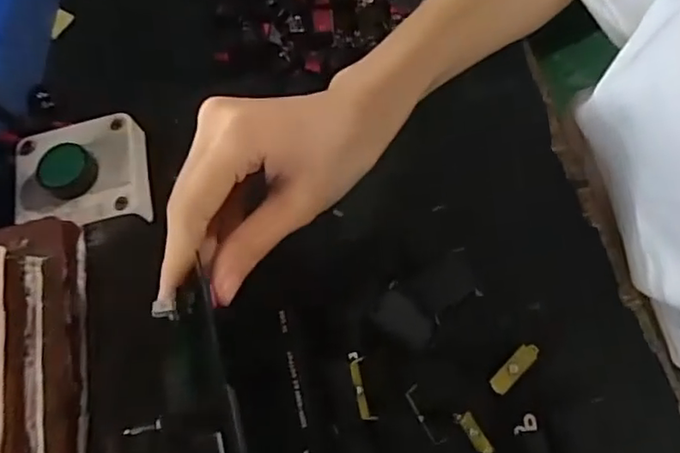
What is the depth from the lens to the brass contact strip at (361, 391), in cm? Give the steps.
Edge pixels: (351, 354), (369, 421)
Real span across the view: about 3.5 cm
Span in pixels = sqrt((369 - 351)^2 + (421 - 354)^2) = 69 px
Focal length: about 590 px
Distance from the camera = focal length * real span / span in pixels = 590 * 3.5 / 69 = 29.9 cm
